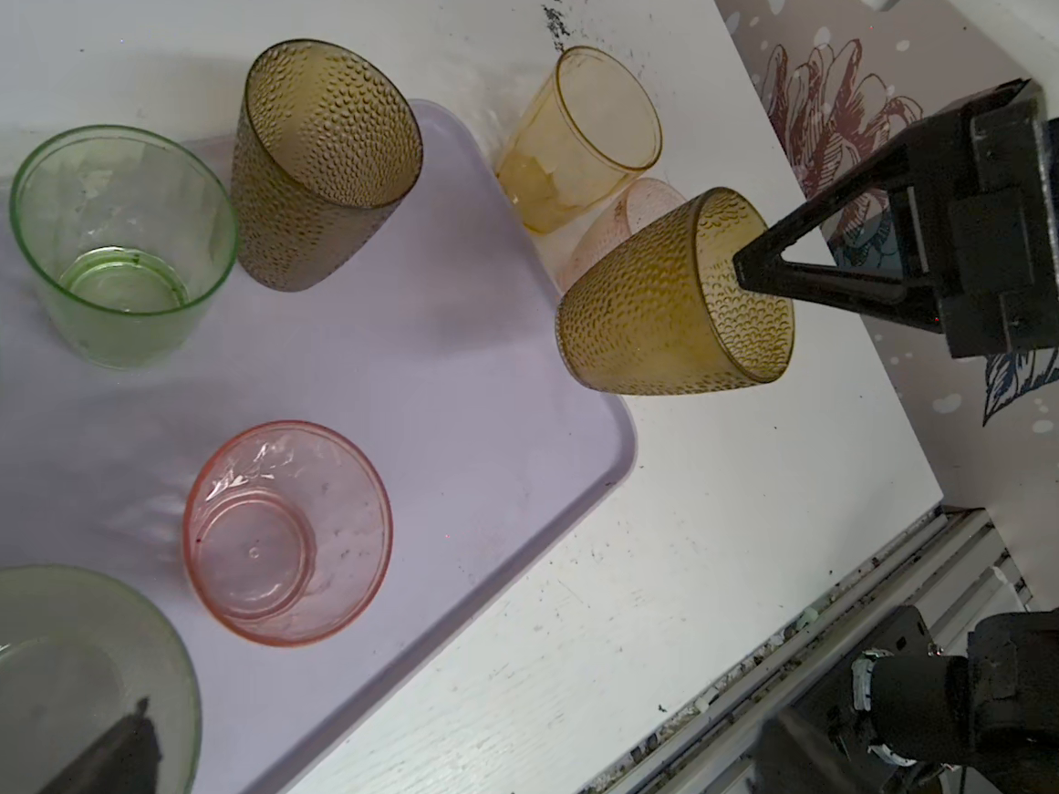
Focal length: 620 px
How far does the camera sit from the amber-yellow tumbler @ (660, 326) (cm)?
23.5 centimeters
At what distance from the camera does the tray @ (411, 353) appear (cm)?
35.6 centimeters
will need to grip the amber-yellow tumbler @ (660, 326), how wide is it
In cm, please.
7.9 centimeters
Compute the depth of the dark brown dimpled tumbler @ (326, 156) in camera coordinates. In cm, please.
31.8 centimeters
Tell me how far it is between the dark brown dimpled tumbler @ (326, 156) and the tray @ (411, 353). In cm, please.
10.8 centimeters
